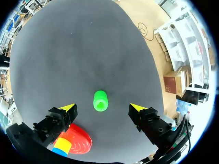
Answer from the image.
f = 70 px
As seen in the photo, which lies farther from the camera: the green cylinder @ x=100, y=100 or the spot at x=106, y=21?
the spot at x=106, y=21
As seen in the photo, which lies farther from the camera: the spot at x=115, y=42 or the spot at x=68, y=115?
the spot at x=115, y=42
Depth of the spot at x=79, y=85 from the viewer?
approx. 0.156 metres
From where this photo was taken, how far away is the spot at x=82, y=124?
approx. 0.161 metres
So how far away from us is the spot at x=132, y=30 in this picture?
approx. 0.155 metres
Is the spot at x=79, y=24 less than 0.08 metres away from where the picture was taken?
no
